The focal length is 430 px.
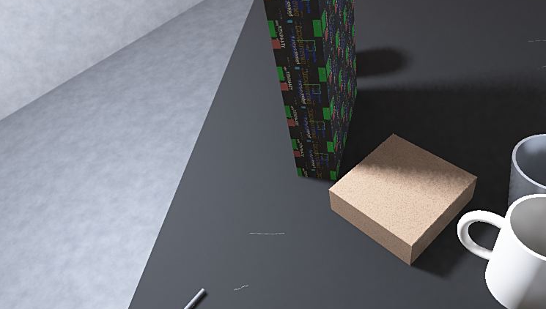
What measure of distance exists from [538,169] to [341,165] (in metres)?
0.23

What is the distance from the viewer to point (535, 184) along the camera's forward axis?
411 millimetres

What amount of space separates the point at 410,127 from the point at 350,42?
0.487ft

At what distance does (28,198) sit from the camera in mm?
1983

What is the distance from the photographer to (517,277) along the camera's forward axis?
0.38 m

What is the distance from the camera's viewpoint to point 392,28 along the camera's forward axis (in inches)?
31.16

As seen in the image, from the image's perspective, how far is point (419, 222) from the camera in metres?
0.45

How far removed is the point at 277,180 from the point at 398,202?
0.564ft

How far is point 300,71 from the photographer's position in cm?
44.8

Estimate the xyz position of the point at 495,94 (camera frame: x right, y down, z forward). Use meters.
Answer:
(0.326, -0.088, 0.623)

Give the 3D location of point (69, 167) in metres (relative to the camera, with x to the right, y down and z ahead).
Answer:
(-0.992, 0.063, 2.088)

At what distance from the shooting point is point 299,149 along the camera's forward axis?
1.764 feet

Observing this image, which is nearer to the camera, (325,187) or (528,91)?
(325,187)

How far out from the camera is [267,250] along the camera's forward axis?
507 millimetres

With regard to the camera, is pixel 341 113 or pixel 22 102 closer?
pixel 341 113

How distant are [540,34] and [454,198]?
1.384ft
